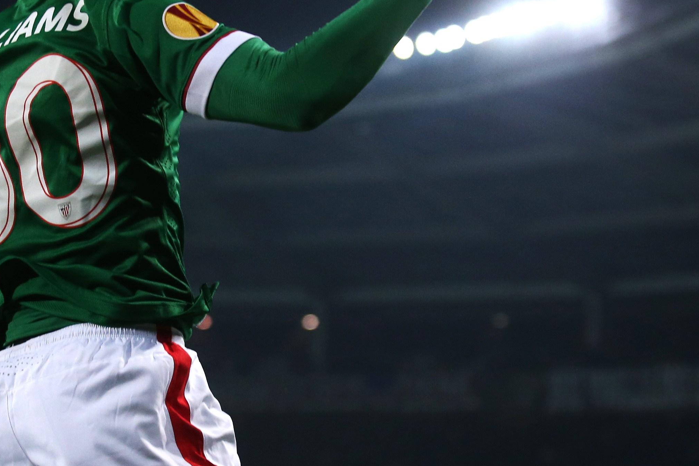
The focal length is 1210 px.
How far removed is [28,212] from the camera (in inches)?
86.7

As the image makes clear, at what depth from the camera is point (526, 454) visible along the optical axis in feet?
97.8

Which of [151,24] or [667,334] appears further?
[667,334]

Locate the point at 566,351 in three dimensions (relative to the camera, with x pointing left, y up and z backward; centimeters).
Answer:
(-565, -308, -3156)

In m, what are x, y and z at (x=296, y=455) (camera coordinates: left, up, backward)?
(1.35, -5.69, -31.54)

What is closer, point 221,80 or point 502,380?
point 221,80

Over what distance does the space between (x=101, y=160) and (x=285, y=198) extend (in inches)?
1184

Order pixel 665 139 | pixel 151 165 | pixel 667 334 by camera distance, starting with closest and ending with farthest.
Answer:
pixel 151 165
pixel 665 139
pixel 667 334

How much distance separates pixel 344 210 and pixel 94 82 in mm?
30537

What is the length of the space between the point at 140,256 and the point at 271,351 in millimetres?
33256

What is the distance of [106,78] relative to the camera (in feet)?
7.01

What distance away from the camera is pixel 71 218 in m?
2.15

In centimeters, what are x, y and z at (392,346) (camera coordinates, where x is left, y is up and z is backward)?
(-121, -319, -3435)

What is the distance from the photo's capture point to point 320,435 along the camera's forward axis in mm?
31758

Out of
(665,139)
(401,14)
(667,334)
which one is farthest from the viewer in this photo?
(667,334)

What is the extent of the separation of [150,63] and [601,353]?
2924 cm

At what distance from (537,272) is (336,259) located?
5.63 meters

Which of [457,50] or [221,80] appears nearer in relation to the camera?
[221,80]

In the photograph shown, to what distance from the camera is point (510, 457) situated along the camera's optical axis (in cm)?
2990

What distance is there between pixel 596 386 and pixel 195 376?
92.6 feet

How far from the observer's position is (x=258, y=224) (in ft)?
109

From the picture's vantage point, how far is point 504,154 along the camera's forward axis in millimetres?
28652

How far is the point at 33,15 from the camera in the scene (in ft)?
7.41
